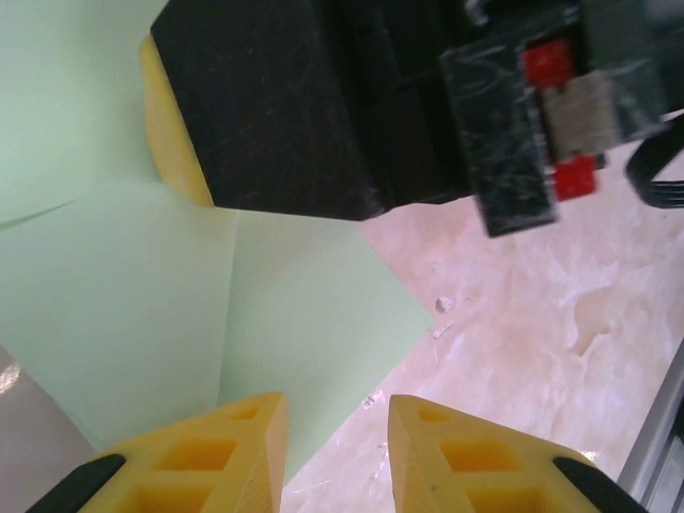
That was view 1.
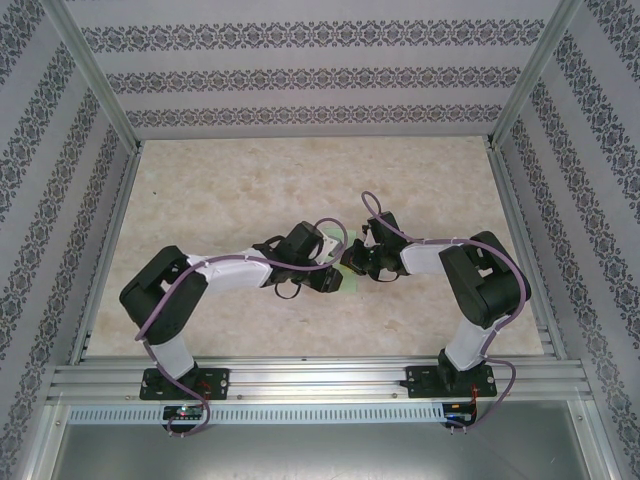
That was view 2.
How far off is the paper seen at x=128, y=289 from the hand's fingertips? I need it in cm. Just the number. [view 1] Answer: 6.4
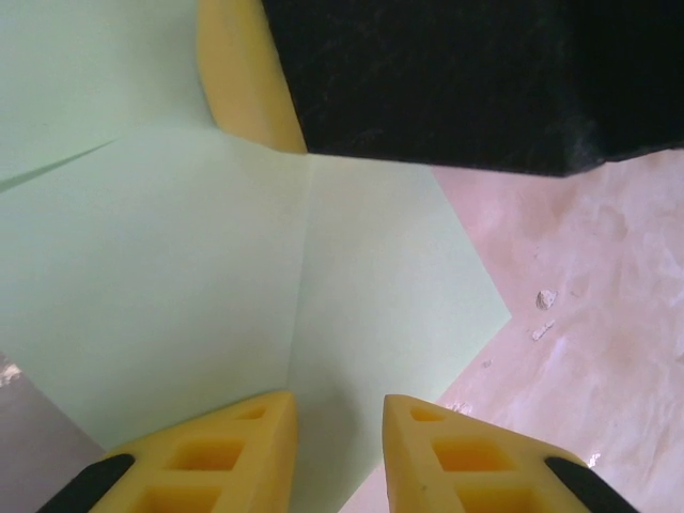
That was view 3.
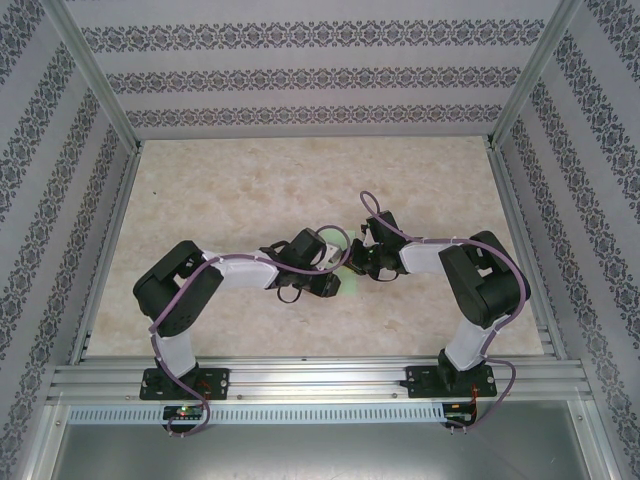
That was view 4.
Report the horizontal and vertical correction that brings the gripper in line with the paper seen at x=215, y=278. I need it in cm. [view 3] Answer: left by 2.6, up by 3.0
